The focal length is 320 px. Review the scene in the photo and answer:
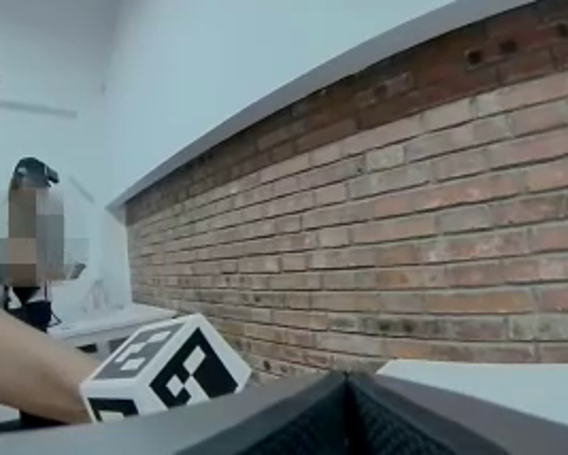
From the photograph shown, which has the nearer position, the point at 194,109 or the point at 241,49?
the point at 241,49

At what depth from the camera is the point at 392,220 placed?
2.436 ft

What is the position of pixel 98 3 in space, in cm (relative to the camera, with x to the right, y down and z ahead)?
(-165.5, -186.8, 229.1)

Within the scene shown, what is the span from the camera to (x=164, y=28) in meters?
1.520

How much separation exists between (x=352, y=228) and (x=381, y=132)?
26.2 cm

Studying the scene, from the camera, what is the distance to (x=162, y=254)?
1.796m

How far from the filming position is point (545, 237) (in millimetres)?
484

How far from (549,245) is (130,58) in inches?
94.17

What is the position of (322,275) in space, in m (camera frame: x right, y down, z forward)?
(0.108, 0.140, 0.920)

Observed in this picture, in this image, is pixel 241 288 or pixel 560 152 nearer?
pixel 560 152

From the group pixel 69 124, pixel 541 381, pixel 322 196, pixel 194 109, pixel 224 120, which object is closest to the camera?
pixel 541 381

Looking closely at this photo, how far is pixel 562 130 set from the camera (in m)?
0.449

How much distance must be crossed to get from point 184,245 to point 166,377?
1.477 m

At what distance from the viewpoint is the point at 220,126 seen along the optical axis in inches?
42.81

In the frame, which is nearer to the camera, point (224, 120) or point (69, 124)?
point (224, 120)

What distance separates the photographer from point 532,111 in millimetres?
490

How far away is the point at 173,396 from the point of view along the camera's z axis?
0.169 meters

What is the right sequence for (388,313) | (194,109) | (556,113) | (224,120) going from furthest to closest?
(194,109)
(224,120)
(388,313)
(556,113)

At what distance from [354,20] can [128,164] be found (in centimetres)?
156.7

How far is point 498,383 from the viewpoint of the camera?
42.8cm

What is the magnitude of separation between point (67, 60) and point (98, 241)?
1.407 m

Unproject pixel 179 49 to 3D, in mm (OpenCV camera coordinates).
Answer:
(-499, -801, 1357)

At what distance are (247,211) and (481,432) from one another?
3.753 ft
